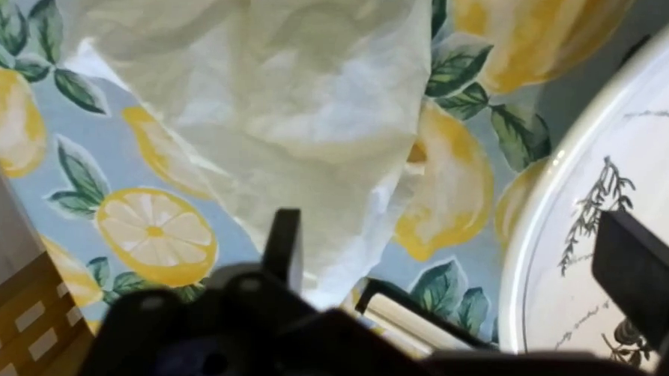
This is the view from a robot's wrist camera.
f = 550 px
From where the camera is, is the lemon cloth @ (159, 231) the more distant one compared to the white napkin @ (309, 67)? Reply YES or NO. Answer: YES
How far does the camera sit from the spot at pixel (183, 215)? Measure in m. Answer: 0.330 m.
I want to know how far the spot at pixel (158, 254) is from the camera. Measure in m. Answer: It's roughly 0.353 m from the lens.
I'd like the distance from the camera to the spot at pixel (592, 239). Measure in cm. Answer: Approximately 23.6 cm.
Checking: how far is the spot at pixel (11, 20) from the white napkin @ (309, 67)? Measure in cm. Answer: approx 17.8 cm
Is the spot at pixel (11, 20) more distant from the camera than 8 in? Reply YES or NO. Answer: YES
